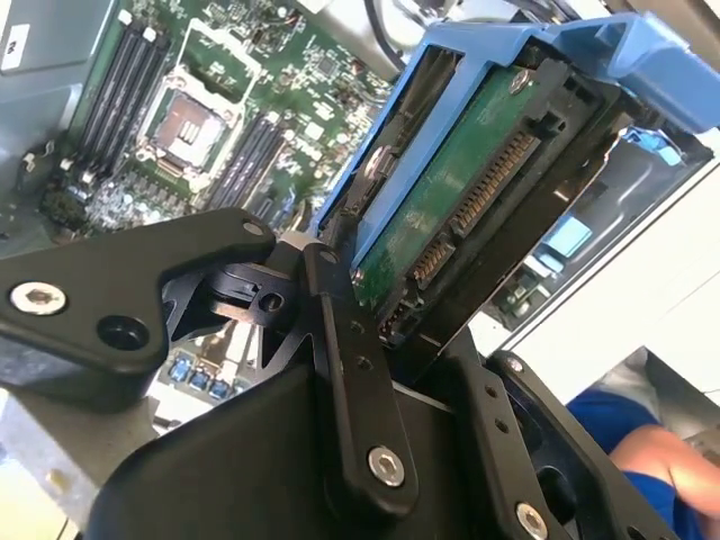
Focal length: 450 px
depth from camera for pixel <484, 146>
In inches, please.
4.0 in.

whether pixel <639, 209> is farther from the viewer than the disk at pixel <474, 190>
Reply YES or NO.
YES.

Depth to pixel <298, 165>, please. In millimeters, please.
441 mm.

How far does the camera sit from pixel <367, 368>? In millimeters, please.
86 mm.

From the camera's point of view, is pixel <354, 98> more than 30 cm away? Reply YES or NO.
YES.

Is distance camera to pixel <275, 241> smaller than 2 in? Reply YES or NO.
NO.

